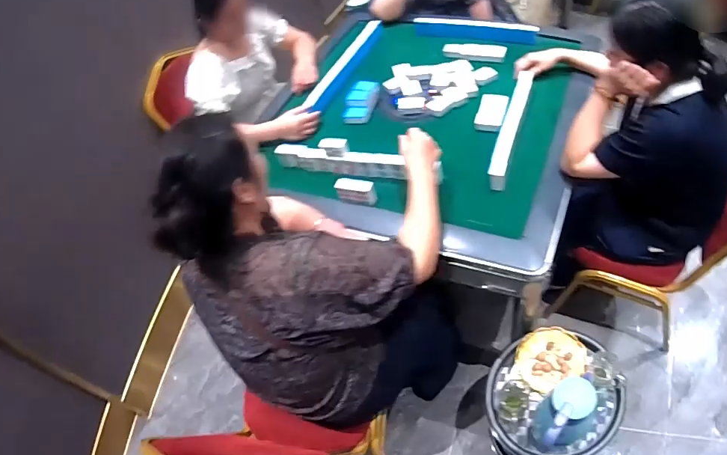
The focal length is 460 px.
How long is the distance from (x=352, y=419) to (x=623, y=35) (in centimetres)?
106.4

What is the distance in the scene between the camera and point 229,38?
4.513ft

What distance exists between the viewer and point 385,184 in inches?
43.61

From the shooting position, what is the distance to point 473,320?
5.110 feet

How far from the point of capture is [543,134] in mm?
1056

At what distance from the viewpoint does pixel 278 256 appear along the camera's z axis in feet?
2.602

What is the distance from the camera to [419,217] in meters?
0.945

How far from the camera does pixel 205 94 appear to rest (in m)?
1.358

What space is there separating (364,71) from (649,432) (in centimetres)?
150.8

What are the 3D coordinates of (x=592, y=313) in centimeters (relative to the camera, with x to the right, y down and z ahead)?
(79.0, 29.2, 143.7)

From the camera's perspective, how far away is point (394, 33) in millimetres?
1550

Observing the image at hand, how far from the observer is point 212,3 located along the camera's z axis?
4.079 ft

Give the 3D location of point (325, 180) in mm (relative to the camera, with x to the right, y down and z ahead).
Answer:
(-101, -122, 1200)

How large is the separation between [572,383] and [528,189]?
45.0cm

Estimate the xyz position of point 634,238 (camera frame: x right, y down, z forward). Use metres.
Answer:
(0.717, 0.017, 1.077)

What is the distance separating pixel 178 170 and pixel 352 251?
34.2cm

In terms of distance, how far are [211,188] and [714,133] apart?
3.297 feet
